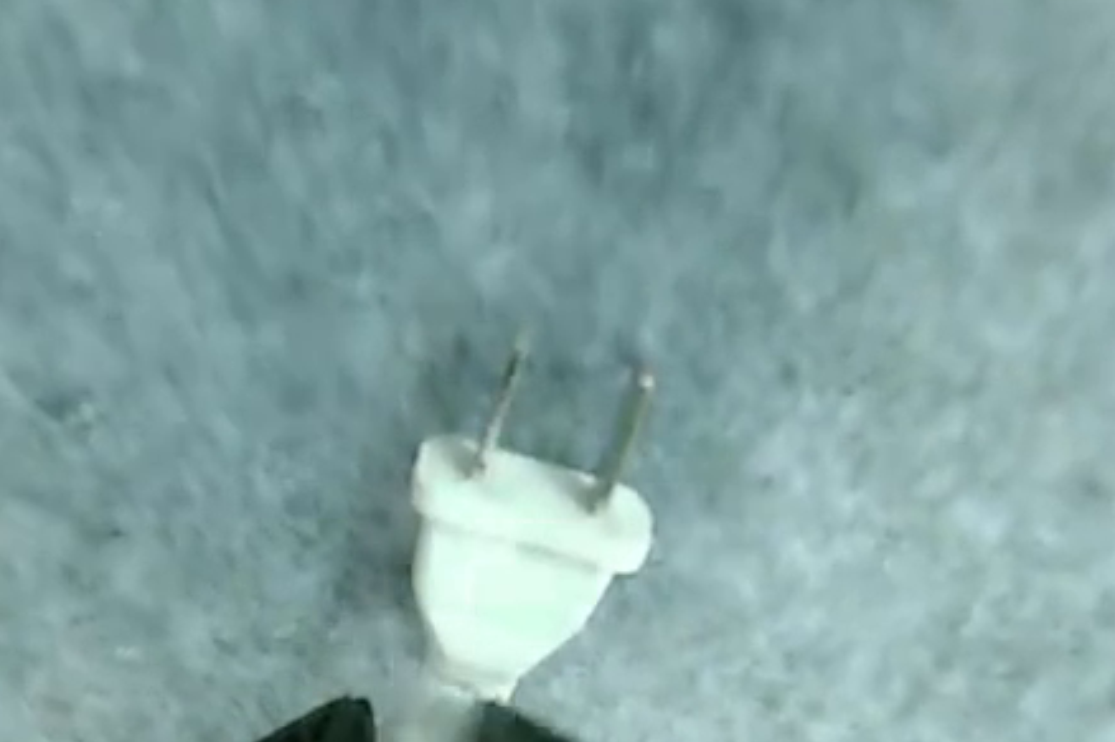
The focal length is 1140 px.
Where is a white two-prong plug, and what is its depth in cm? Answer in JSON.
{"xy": [527, 537], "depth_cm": 10.8}
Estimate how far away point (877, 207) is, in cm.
10.9
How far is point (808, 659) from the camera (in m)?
0.129
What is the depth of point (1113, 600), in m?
0.126
